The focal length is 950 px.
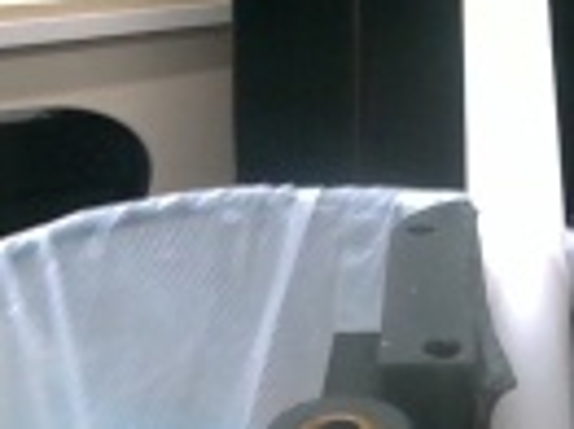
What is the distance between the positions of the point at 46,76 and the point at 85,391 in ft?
4.56

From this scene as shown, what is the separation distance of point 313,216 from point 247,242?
2.6 cm

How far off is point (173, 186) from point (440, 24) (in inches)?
25.46

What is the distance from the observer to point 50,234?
1.058 ft

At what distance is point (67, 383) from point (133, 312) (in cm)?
3.4

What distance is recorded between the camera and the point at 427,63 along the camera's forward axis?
159.1cm

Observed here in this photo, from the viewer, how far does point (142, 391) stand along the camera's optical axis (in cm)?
35.7

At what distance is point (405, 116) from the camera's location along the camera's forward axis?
1.64 metres

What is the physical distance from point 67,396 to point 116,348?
0.082ft

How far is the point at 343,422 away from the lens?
0.07 meters

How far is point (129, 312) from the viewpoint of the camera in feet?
1.14

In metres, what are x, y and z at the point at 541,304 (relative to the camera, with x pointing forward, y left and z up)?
(0.099, -0.027, -0.010)

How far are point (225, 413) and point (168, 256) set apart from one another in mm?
72

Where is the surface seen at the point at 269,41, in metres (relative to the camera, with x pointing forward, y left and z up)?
(1.480, 0.021, 0.264)

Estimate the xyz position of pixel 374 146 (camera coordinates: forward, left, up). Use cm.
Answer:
(166.8, -15.8, 11.9)

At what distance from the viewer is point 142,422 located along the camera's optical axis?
35.9 centimetres

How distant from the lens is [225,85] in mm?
1928

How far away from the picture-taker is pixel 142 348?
1.161 ft
